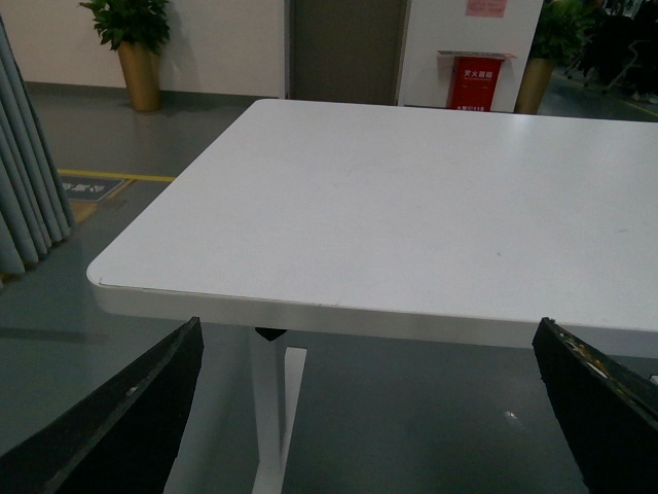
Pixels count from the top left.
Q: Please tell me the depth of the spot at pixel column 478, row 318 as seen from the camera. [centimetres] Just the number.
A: 27.9
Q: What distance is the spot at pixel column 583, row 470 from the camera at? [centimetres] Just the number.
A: 8.4
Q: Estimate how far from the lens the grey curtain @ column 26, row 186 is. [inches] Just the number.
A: 65.3
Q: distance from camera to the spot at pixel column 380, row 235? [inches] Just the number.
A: 14.6
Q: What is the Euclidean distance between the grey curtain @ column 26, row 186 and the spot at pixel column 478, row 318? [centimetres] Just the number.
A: 194.8
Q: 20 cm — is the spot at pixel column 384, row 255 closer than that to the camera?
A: no
